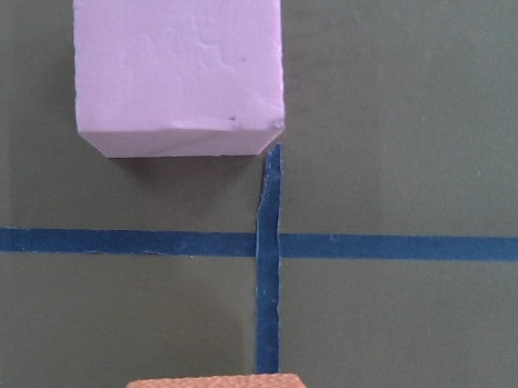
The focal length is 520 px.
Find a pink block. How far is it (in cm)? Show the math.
Pixel: (179, 42)
Edges: (74, 47), (280, 42)
Apparent size = sqrt((280 - 74)^2 + (47 - 42)^2) = 206 px
Actual size ≈ 6.2 cm
Distance = focal length * actual size / apparent size = 520 * 6.2 / 206 = 15.7 cm
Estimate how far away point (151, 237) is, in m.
0.212
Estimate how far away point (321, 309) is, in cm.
21.1
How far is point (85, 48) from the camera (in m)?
0.155
